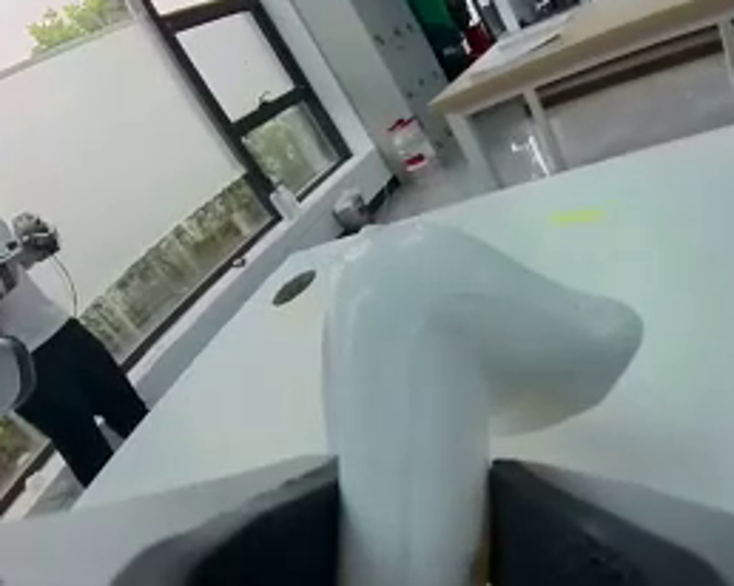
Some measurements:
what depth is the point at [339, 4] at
Around 254cm

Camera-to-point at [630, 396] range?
Around 17cm

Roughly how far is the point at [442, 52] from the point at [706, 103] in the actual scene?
Around 262cm

